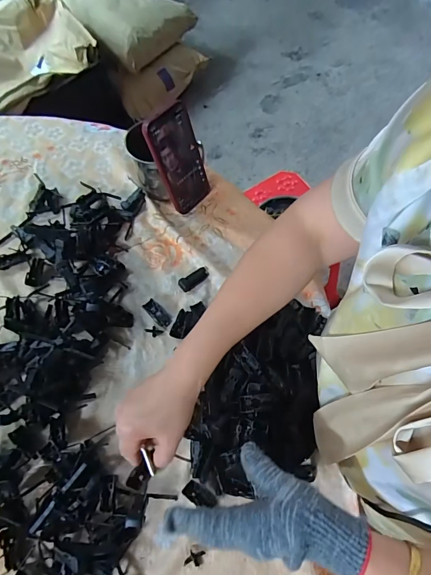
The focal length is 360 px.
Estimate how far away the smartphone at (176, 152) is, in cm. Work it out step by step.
Opposite edges: (161, 113), (198, 205)
Physical size across the line of sight: about 15.4 cm
Apparent size = sqrt((198 - 161)^2 + (205 - 113)^2) = 99 px
Depth = focal length * physical size / apparent size = 360 * 15.4 / 99 = 56.0 cm
